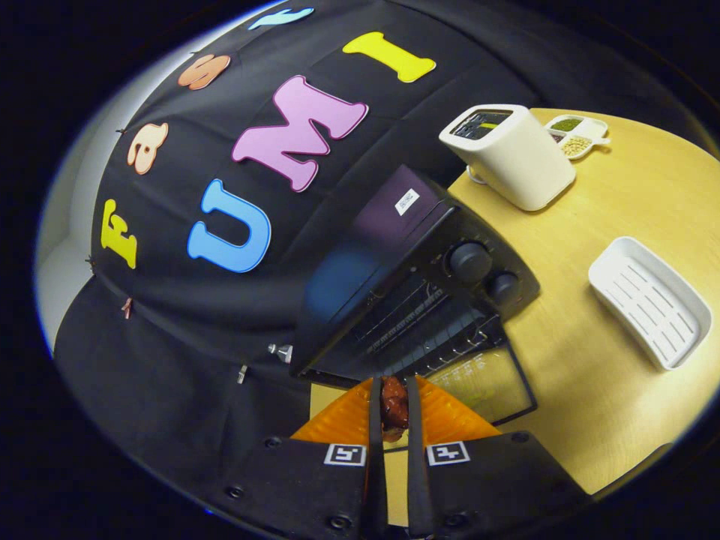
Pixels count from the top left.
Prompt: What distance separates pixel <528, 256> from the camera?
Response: Roughly 0.279 meters.

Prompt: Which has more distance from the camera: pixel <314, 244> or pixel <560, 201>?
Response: Pixel <314, 244>.

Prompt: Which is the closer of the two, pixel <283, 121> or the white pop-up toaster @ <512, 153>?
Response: The white pop-up toaster @ <512, 153> is closest.

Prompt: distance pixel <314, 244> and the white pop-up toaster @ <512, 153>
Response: ~0.678 meters

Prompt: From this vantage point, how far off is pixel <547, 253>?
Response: Close to 0.252 meters.

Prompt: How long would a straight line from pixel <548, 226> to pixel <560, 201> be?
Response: 0.051 meters or so.

